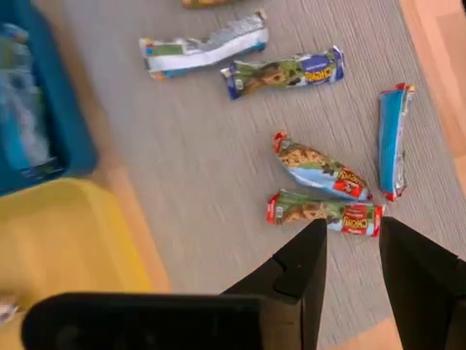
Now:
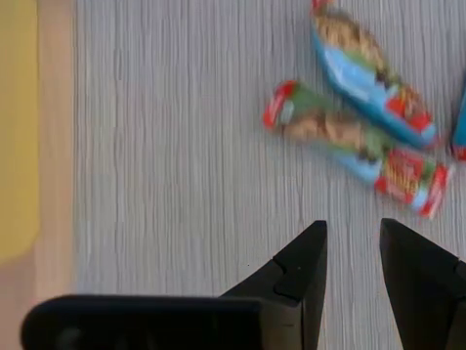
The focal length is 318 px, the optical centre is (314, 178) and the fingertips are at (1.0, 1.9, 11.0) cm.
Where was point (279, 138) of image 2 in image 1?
[280, 227]
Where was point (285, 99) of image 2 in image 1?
[276, 204]
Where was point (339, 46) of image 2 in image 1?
[296, 163]
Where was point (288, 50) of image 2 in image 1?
[266, 169]
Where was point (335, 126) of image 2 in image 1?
[309, 211]
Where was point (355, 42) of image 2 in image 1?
[304, 157]
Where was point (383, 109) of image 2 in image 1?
[333, 189]
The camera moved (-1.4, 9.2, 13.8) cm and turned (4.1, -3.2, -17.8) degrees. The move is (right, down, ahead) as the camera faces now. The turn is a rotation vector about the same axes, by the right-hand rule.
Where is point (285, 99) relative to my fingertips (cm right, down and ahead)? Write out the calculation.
Match in image 1: (276, 204)
Lens distortion: small
Corrected for the turn = (276, 204) rotated by (-4.1, 3.2, 17.8) degrees = (284, 216)
Parallax in y = 216 - 99 = 117 px
Pixels from centre = 216 - 178 = 38 px
Depth = (focal length * move down - pixels from centre * move ahead) / parallax = (318 * 9.2 - 38 * 13.8) / 117 = (2925.6 - 524.4) / 117 = 2401.2 / 117 = 20.5 cm
Right of the camera = (x - centre x) * depth / focal length = (285 - 314) * 20.5 / 318 = -1.9 cm
Down from the camera = (y - centre y) * depth / focal length = (99 - 178) * 20.5 / 318 = -5.1 cm
Offset = (right, down, depth) - fingertips = (-1.9, -5.1, 20.5) - (1.0, 1.9, 11.0) = (-2.9, -7.0, 9.5) cm
Is that point where the fingertips would close? no
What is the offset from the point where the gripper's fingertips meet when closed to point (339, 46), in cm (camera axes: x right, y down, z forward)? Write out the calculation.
Match in image 1: (296, 163)
Lens distortion: small
Corrected for the turn = (296, 163) rotated by (-4.1, 3.2, 17.8) degrees = (315, 183)
Parallax in y = 183 - 46 = 137 px
Pixels from centre = 183 - 178 = 5 px
Depth = (focal length * move down - pixels from centre * move ahead) / parallax = (318 * 9.2 - 5 * 13.8) / 137 = (2925.6 - 69) / 137 = 2856.6 / 137 = 20.9 cm
Right of the camera = (x - centre x) * depth / focal length = (339 - 314) * 20.9 / 318 = 1.6 cm
Down from the camera = (y - centre y) * depth / focal length = (46 - 178) * 20.9 / 318 = -8.7 cm
Offset = (right, down, depth) - fingertips = (1.6, -8.7, 20.9) - (1.0, 1.9, 11.0) = (0.6, -10.6, 9.9) cm
Is that point where the fingertips would close? no
